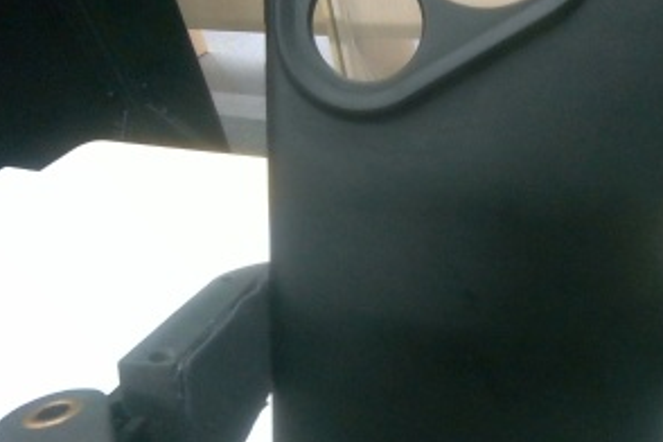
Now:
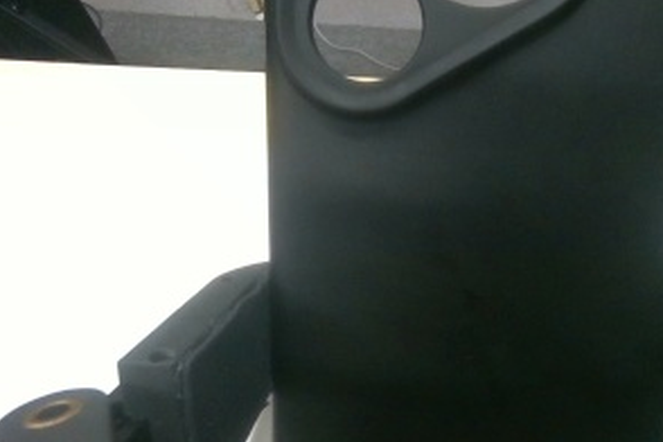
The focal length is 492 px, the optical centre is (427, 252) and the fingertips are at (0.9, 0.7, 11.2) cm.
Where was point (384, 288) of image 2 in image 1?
[555, 271]
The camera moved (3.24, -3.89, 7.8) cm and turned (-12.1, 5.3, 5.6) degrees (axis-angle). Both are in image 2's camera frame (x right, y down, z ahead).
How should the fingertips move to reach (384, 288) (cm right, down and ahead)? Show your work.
Same point in image 1: (555, 271)
Lens distortion: small
Without the rotation = (555, 271) rotated by (12.1, -5.3, -5.6) degrees = (505, 157)
Shift in y = 157 − 288 = -131 px
Pixels from centre = 157 − 252 = -95 px
Depth = (focal length × move down − pixels from centre × move ahead) ÷ shift = (492 × (-3.89) − (-95) × 7.8) ÷ (-131) = (-1913.88 − (-741)) ÷ (-131) = -1172.88 ÷ (-131) = 9.0 cm
Right of the camera = (x − centre x) × depth ÷ focal length = (384 − 427) × 9.0 ÷ 492 = -0.8 cm
Down from the camera = (y − centre y) × depth ÷ focal length = (288 − 252) × 9.0 ÷ 492 = 0.7 cm
Offset = (right, down, depth) − fingertips = (-0.8, 0.7, 9.0) − (0.9, 0.7, 11.2) = (-1.7, 0.0, -2.2) cm
Would the fingertips close on that exact spot? yes
